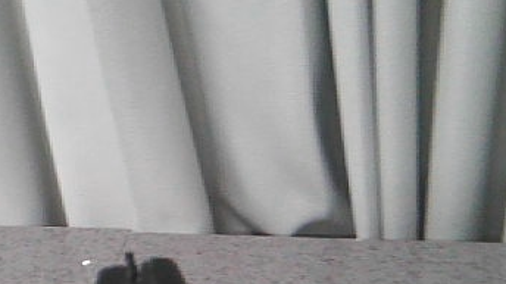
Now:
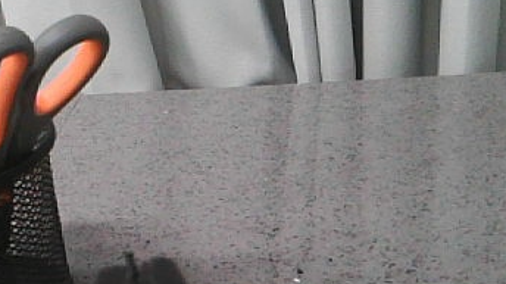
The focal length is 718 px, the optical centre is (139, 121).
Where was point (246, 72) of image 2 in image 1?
[300, 212]
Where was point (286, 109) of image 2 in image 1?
[345, 279]
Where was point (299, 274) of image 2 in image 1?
out of view
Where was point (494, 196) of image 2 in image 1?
out of view
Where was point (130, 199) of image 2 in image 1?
out of view
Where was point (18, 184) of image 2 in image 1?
out of view
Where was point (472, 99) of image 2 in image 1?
out of view
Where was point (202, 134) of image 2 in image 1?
out of view
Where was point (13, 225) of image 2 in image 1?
out of view
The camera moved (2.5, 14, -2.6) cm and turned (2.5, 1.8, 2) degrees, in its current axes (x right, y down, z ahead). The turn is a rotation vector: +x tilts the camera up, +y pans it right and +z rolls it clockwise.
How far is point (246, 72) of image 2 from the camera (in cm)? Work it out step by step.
Same point in image 1: (300, 212)
Lens distortion: small
Without the rotation = (300, 212) rotated by (-2.5, -1.8, -2) degrees = (281, 238)
Shift in y = 238 − 72 = 166 px
Pixels from centre = 238 − 121 = 117 px
Depth = (focal length × move down − pixels from centre × move ahead) ÷ shift = (718 × 14 − 117 × (-2.6)) ÷ 166 = (10052 − (-304.2)) ÷ 166 = 10356.2 ÷ 166 = 62.4 cm
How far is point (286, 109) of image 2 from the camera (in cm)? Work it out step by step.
Same point in image 1: (345, 279)
Lens distortion: small
Without the rotation = (345, 279) rotated by (-2.5, -1.8, -2) degrees = (329, 304)
Shift in y = 304 − 109 = 195 px
Pixels from centre = 304 − 121 = 183 px
Depth = (focal length × move down − pixels from centre × move ahead) ÷ shift = (718 × 14 − 183 × (-2.6)) ÷ 195 = (10052 − (-475.8)) ÷ 195 = 10527.8 ÷ 195 = 54.0 cm
